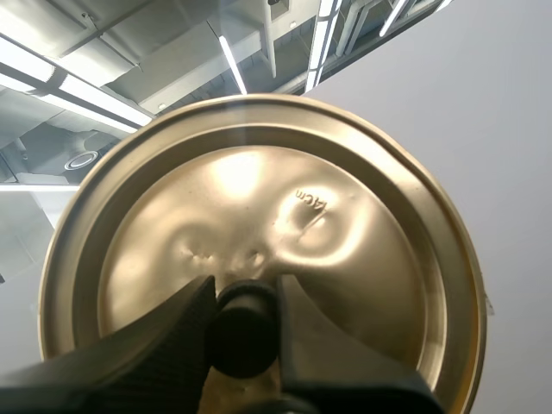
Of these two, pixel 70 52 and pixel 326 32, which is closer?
pixel 70 52

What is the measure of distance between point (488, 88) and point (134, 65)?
3046 millimetres

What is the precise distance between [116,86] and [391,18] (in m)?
2.90

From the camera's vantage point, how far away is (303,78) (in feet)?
13.11

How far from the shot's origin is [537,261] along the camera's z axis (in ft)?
1.23

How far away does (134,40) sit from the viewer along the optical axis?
259.0 cm

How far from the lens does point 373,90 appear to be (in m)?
0.46

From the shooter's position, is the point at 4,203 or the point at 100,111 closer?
the point at 100,111

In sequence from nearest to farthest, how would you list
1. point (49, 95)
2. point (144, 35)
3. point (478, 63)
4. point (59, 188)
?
1. point (478, 63)
2. point (49, 95)
3. point (144, 35)
4. point (59, 188)

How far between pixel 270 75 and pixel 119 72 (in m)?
1.79

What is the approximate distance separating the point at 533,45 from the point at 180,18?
2744 mm

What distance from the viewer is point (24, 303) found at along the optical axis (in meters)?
0.49

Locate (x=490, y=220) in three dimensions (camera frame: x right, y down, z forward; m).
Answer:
(0.241, 0.017, 0.384)

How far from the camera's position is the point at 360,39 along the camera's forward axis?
390.9 cm

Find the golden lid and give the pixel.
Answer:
[260,198]

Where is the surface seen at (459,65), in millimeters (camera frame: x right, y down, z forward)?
(236, -188, 442)

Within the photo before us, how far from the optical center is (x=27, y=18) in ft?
6.81

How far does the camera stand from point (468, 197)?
39.1cm
